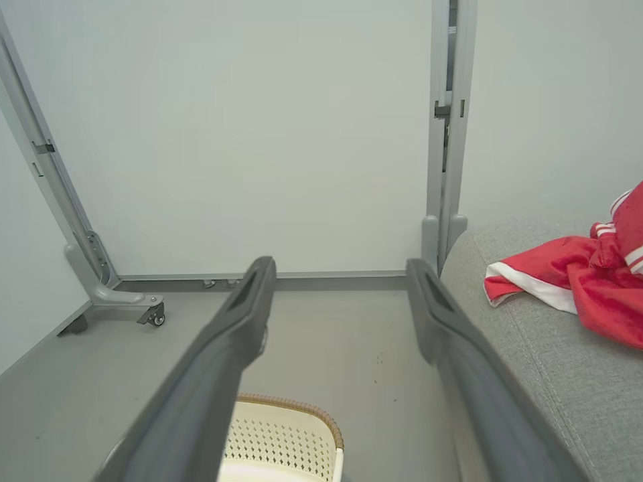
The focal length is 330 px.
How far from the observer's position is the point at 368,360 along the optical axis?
722 mm

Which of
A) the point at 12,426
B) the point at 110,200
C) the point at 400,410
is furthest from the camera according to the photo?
the point at 110,200

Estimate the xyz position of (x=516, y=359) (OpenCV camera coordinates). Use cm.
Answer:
(18.7, 11.4, 31.0)

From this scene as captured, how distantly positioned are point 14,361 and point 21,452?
0.661 ft

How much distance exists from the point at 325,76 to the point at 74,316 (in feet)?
2.89

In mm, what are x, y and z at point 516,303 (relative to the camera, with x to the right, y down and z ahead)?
(214, 69, 354)

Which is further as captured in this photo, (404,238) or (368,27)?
(404,238)

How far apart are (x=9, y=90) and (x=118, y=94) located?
0.25 meters

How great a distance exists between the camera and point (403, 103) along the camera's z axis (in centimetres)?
70.2

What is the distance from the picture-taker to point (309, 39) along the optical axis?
672mm

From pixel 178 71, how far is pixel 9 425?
85.4 cm

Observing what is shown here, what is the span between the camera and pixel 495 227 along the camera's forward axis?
1.645 feet

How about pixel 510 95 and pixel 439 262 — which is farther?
pixel 439 262

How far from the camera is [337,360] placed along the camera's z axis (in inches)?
28.87

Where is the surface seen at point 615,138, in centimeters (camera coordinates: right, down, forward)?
(62.3, -21.6, 66.4)

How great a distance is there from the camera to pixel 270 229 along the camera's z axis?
34.95 inches

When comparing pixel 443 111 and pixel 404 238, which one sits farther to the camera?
pixel 404 238

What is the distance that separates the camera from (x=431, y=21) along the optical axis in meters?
0.63

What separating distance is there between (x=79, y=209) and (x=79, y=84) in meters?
0.34

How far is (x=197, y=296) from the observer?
102.9 centimetres

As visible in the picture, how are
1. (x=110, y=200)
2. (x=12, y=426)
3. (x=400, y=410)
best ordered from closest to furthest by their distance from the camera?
(x=400, y=410) → (x=12, y=426) → (x=110, y=200)

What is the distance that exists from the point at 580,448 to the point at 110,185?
105.3 cm

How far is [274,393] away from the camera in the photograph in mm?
677
